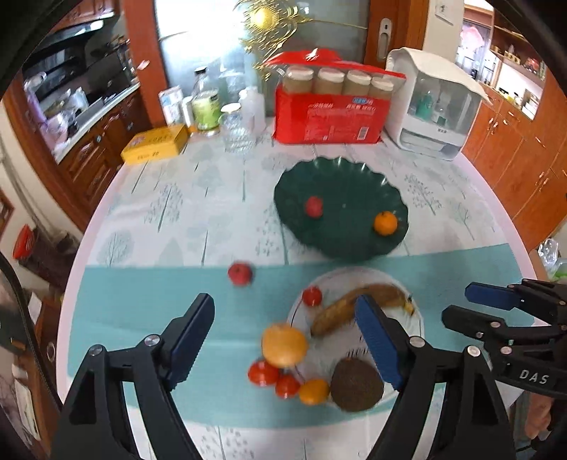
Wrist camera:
* **farther one between pixel x=226, y=344 and pixel x=179, y=281:** pixel x=179, y=281
* **farther one between pixel x=156, y=278 and pixel x=365, y=117:** pixel x=365, y=117
* **farther one between pixel x=318, y=361 and pixel x=343, y=245:** pixel x=343, y=245
* **pixel x=226, y=344 → pixel x=365, y=117 length:** 21.0 inches
* **line length pixel x=229, y=210 to pixel x=343, y=245:** 8.0 inches
